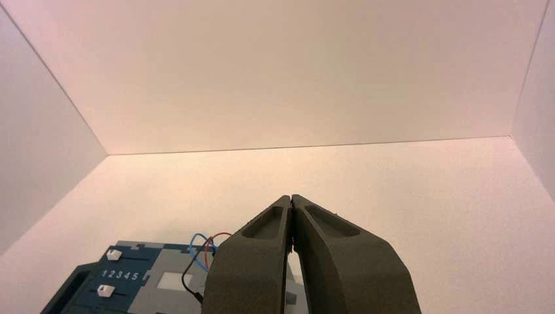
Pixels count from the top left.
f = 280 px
* **farther target (the point at [242, 58], the point at [346, 265]):** the point at [242, 58]
* **measured depth of the point at [128, 162]:** 869mm
* **the point at [193, 139] rearward offset from the point at [453, 104]:** 232mm
* **range to the point at [355, 145]:** 674mm
* **the point at [318, 143] z distance from camera:** 702mm
* **the point at [318, 143] to the point at [355, 145] dist:** 89mm
